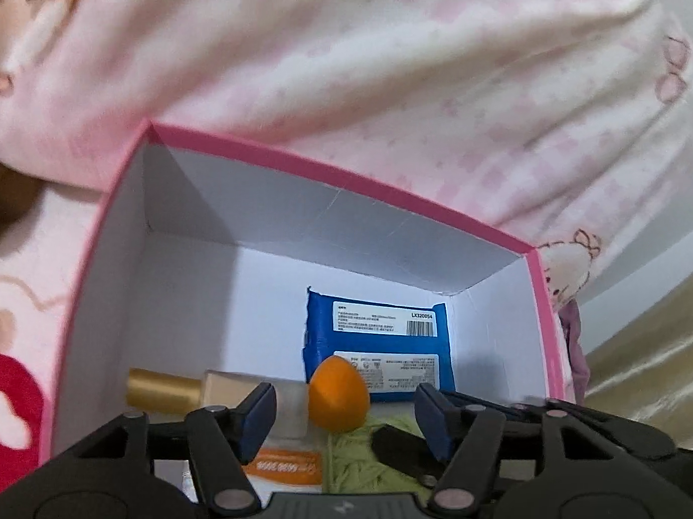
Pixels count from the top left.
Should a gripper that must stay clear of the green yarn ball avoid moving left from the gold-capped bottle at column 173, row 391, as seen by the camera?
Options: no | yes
no
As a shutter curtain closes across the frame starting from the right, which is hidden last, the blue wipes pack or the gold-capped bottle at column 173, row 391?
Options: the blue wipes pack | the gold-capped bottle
the gold-capped bottle
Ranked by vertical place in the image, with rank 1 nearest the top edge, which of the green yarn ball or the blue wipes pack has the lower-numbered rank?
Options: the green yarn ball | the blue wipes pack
the blue wipes pack
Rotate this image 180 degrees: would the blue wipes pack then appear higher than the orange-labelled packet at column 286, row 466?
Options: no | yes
no
